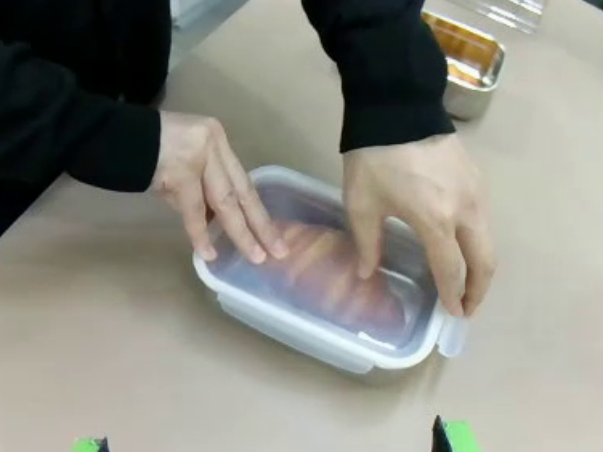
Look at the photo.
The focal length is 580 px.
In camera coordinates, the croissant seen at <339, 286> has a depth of 45 cm.
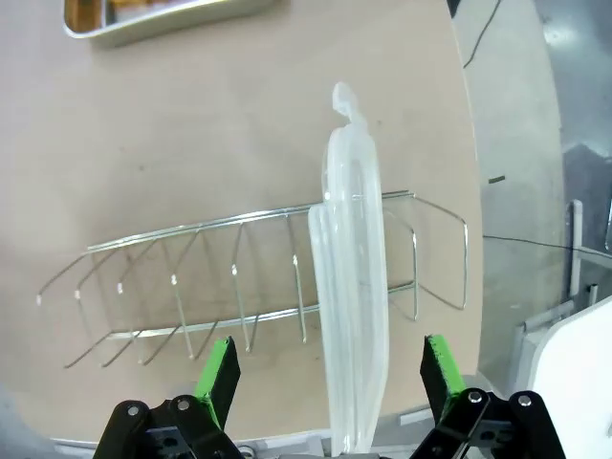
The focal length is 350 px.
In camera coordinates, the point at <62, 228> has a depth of 27 cm.
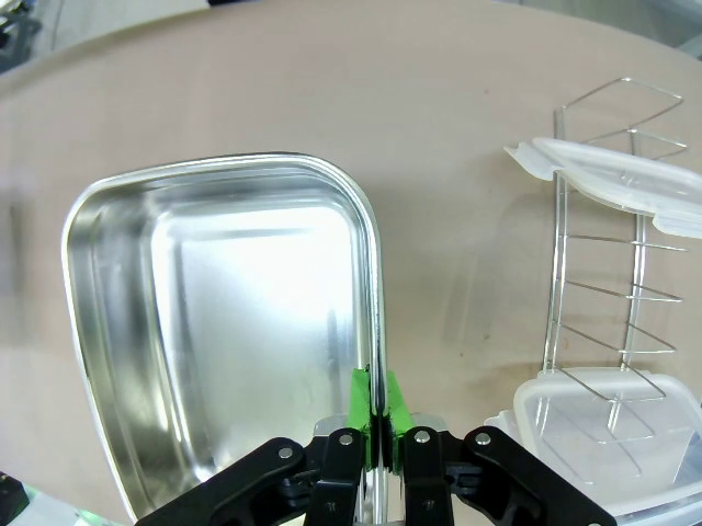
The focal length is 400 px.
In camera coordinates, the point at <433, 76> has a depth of 30 cm.
